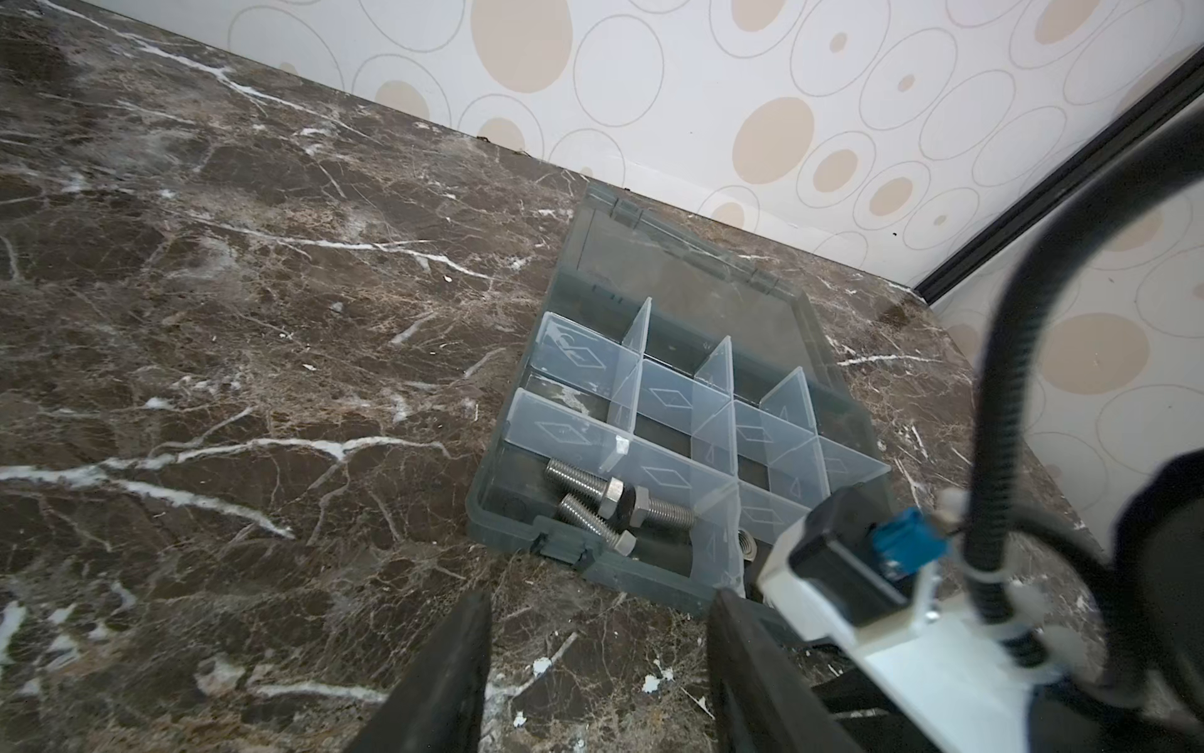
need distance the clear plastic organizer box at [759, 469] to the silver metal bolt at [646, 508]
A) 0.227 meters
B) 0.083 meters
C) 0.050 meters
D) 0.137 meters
D) 0.137 meters
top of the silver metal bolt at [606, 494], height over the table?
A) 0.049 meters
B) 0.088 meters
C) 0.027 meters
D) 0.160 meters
C) 0.027 meters
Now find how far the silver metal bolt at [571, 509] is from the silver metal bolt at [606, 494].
0.023 meters
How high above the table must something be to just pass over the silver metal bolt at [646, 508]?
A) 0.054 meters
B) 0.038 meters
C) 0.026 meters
C) 0.026 meters
